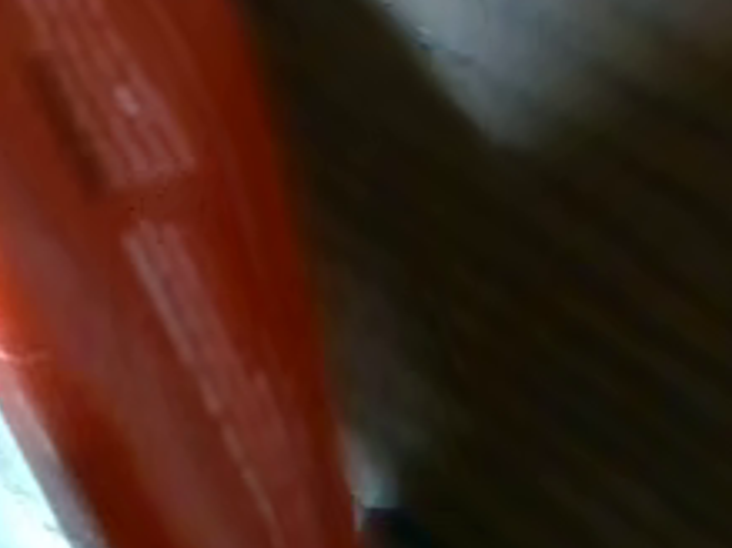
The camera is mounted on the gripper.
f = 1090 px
| viewer distance to pixel (412, 429) | 9.5 cm |
| measured depth of pixel (466, 225) | 8.8 cm |
| depth reading for pixel (633, 399) | 8.9 cm |
| pixel (228, 365) range from camera | 7.8 cm |
| sensor-to-pixel (232, 289) distance | 7.8 cm |
